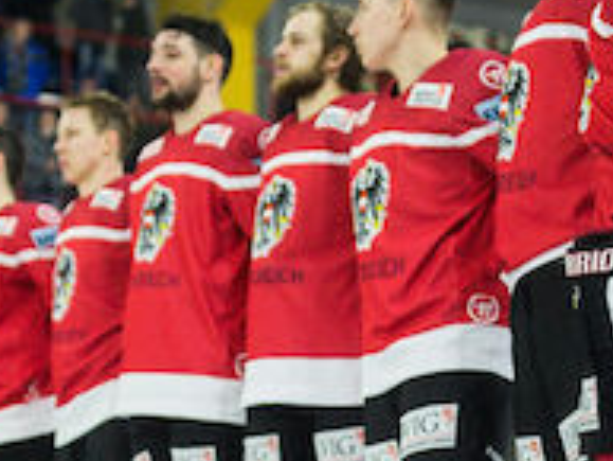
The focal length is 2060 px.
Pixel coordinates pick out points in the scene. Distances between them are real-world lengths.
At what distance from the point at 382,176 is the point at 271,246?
422mm

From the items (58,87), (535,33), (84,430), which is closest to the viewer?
(535,33)

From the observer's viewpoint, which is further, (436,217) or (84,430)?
(84,430)

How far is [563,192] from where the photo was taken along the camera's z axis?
4108 millimetres

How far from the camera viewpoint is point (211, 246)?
5.09m

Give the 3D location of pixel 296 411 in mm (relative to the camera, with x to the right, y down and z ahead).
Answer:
(-22, 421, 4779)

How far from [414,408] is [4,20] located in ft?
48.6

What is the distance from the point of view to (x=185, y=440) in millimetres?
4881

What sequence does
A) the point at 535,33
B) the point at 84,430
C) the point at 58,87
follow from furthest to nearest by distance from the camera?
the point at 58,87 → the point at 84,430 → the point at 535,33

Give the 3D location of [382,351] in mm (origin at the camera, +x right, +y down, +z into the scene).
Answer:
(166, 263, 4492)

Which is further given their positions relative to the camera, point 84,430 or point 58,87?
point 58,87

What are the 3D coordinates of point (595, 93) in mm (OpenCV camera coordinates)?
(556, -262, 4026)

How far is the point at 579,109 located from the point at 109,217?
5.87 ft

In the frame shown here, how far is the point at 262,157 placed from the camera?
5.18 meters

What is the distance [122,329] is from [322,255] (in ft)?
2.59

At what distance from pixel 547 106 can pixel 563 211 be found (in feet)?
0.77

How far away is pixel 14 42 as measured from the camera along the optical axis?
60.0ft

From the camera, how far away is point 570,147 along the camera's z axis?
416 cm

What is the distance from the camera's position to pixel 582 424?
3.69 metres

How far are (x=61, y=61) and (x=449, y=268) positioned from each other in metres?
14.5

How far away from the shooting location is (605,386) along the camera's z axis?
3677 millimetres

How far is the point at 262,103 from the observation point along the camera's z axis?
18.3 m
